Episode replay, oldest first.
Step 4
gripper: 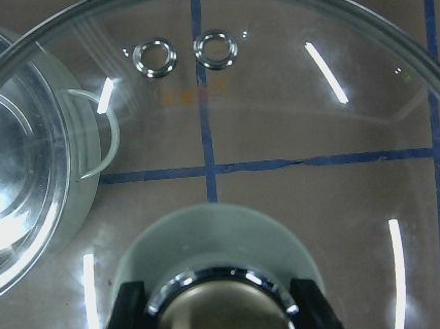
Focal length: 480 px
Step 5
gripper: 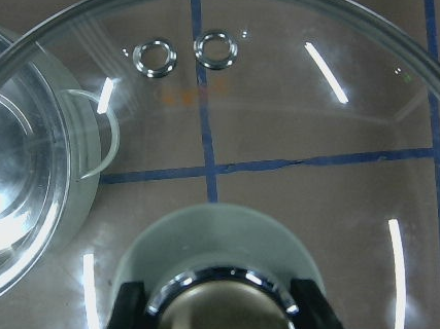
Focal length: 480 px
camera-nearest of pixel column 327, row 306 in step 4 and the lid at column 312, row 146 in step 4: pixel column 327, row 306 in step 4
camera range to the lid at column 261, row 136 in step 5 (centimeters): 49.3
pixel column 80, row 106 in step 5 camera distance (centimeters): 35.7
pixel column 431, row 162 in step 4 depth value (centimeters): 50.8
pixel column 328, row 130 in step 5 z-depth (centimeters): 49.8
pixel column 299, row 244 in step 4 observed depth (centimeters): 15.9
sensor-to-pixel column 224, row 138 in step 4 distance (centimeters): 49.1
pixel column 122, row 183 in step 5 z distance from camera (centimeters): 48.6
